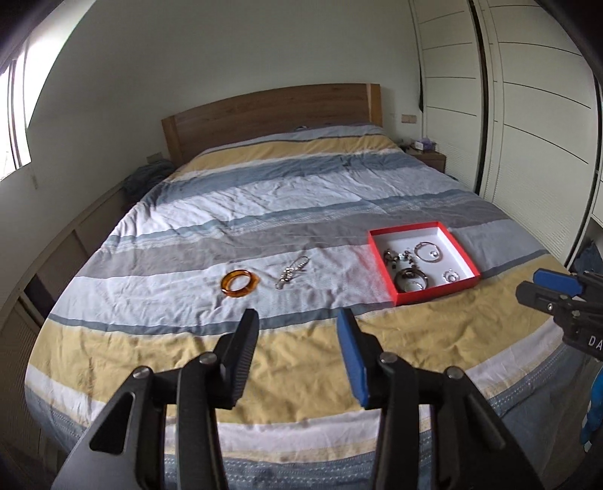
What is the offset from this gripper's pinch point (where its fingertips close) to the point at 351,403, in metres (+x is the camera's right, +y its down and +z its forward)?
(0.075, 0.174, 0.137)

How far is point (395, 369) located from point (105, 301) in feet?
2.267

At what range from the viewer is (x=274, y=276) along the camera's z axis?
498 millimetres

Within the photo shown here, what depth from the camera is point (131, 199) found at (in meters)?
1.555

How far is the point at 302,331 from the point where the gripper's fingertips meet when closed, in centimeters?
27.1

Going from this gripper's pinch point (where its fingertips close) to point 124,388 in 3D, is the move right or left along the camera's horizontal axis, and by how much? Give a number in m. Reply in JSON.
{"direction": "left", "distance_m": 0.061}

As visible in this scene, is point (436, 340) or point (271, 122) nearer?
point (436, 340)

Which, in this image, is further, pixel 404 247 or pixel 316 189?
pixel 316 189

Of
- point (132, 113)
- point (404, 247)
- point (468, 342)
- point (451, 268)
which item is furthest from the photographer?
point (132, 113)

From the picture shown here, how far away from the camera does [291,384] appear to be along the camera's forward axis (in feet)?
0.989

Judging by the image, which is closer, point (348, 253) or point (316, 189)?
point (348, 253)

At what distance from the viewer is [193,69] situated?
50.70 inches

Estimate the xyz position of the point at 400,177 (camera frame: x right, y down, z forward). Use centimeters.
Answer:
(46.1, -34.6, 93.5)

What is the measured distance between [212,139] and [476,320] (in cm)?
198.8

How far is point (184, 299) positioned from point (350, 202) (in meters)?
0.588

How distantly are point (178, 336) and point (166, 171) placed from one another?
1.757 m

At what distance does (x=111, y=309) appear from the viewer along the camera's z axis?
17.28 inches

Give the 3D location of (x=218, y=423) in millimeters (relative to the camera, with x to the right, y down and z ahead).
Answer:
(-118, 250, 258)

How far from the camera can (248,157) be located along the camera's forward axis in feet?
4.489

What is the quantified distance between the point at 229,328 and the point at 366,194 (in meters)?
0.652

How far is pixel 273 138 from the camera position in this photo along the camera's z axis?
1.456 m

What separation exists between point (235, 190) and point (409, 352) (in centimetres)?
92.3

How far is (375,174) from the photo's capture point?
97.6cm

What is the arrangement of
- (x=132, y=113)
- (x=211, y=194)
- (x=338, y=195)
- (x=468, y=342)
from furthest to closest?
(x=132, y=113), (x=211, y=194), (x=338, y=195), (x=468, y=342)

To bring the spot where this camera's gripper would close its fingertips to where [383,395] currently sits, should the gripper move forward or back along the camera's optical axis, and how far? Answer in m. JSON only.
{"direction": "back", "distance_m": 0.066}

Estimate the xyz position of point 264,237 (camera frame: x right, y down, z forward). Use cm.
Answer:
(-9.5, -4.5, 63.2)

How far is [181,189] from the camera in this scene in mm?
1159
